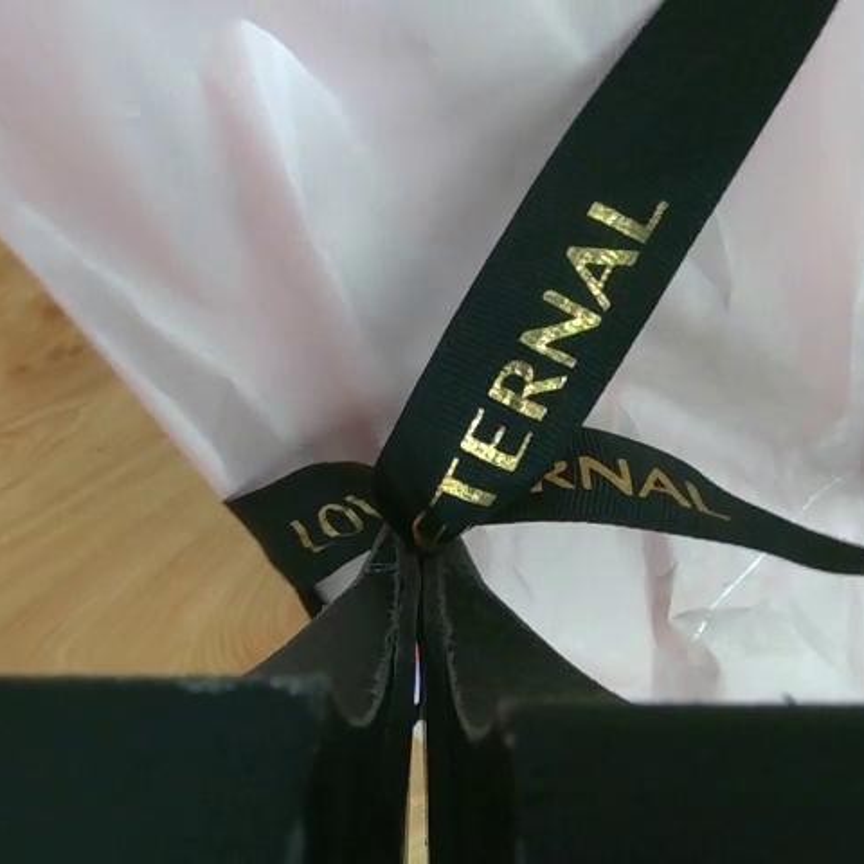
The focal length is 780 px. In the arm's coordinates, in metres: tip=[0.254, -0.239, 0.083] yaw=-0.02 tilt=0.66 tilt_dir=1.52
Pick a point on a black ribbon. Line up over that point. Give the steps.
Black ribbon: pixel (490, 459)
Where the gripper would land: (414, 442)
Gap right in the image ≈ 0.011 m
Gap up in the image ≈ 0.020 m, after correcting for the viewing angle (in raw pixels, the point is below the landing spot)
Image right, in the arm's axes = (cos(yaw), sin(yaw)) = (cos(-0.02), sin(-0.02)) = (1.000, -0.020)
Image up, in the arm's axes = (-sin(yaw), cos(yaw)) = (0.020, 1.000)
Move = gap right × image right + gap up × image up = 0.011 × (1.000, -0.020) + 0.020 × (0.020, 1.000) = (0.011, 0.020) m
New position = tip + move = (0.254, -0.239) + (0.011, 0.020) = (0.265, -0.219) m
Distance to move = √(0.011² + 0.020²) = 0.023 m
Lined up before the move (within 0.02 m)? 0.023 ≥ 0.02, so no
